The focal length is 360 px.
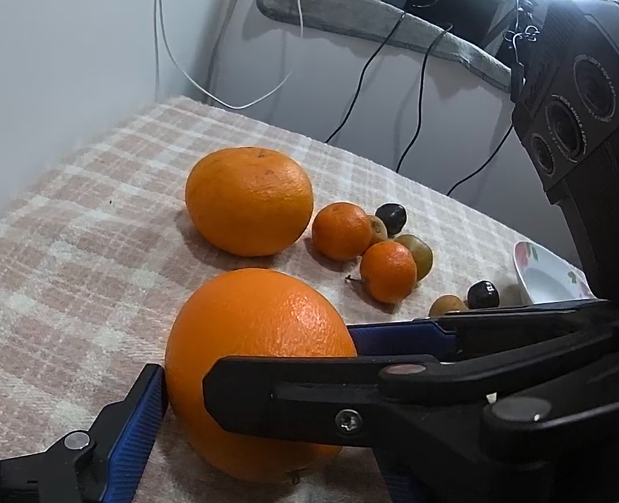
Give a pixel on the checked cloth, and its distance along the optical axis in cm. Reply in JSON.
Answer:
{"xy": [8, 297], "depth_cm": 12.3}

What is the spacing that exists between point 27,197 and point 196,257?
0.409 ft

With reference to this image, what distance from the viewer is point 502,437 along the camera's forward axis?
3.1 cm

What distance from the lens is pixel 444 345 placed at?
12.9 centimetres

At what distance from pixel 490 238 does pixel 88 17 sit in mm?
436

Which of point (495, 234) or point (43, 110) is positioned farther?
point (495, 234)

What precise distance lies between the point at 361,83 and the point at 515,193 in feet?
1.143

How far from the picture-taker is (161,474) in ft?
0.329

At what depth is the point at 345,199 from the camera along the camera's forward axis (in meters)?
0.307

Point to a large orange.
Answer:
(251, 349)

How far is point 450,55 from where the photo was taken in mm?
450

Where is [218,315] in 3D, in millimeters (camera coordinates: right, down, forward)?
(-26, 18, 99)

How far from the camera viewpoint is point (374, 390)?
0.062m

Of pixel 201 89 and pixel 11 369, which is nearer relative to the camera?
pixel 11 369

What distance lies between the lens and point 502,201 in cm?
60.2

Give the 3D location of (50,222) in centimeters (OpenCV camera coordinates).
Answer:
(-14.8, -2.0, 16.7)

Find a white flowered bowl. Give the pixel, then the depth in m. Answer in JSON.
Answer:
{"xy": [545, 276], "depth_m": 0.319}

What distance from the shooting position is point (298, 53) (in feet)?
1.604

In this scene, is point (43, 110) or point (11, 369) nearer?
point (11, 369)

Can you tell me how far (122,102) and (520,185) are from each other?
2.100ft
